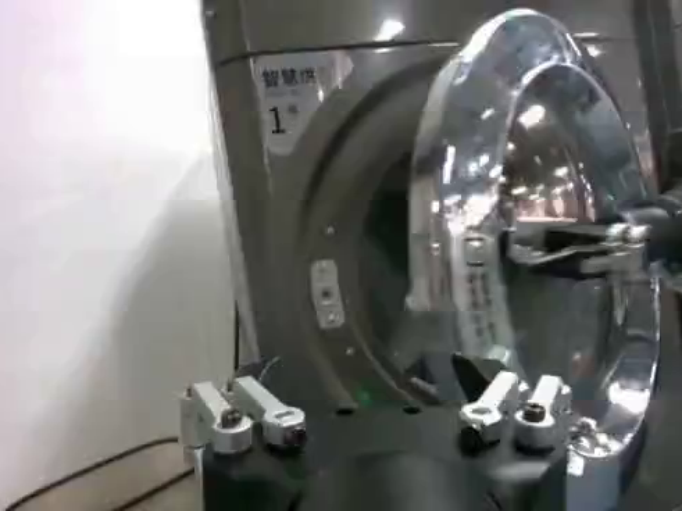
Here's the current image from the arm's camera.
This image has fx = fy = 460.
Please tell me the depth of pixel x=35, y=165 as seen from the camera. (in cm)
128.4 cm
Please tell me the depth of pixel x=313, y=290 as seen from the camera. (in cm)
58.2 cm
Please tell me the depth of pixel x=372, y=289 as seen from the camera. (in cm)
60.6 cm
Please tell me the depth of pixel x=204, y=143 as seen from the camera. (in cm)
146.6 cm
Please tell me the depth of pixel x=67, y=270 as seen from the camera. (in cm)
130.8 cm
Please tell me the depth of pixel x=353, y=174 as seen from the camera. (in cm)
59.7 cm
